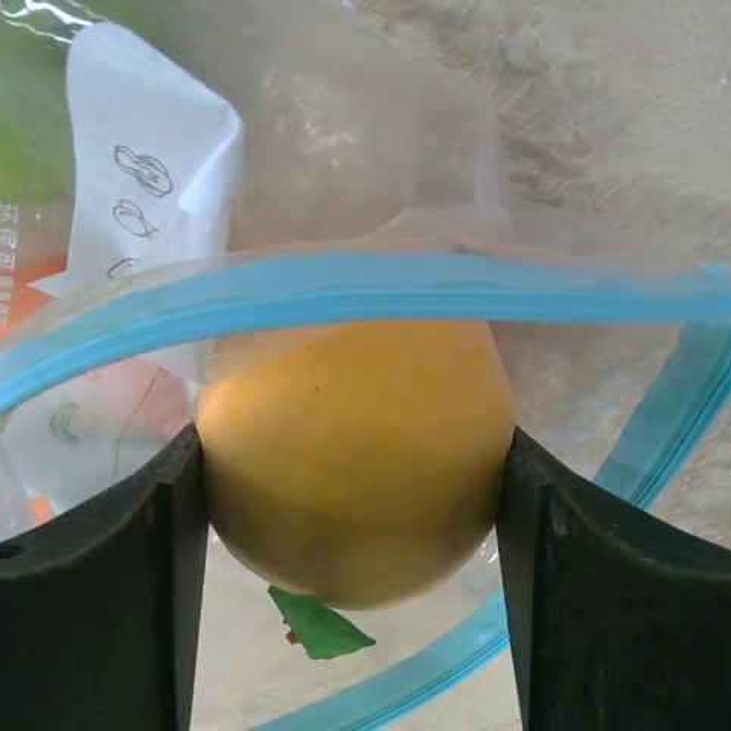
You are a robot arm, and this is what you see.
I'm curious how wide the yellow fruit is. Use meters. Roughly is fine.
0.06m

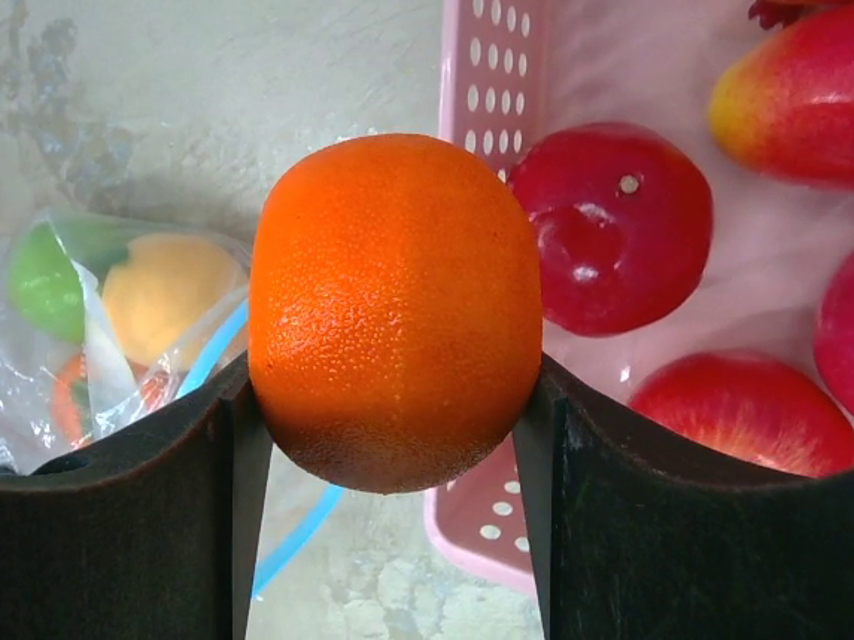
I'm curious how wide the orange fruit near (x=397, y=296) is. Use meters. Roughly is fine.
0.06m

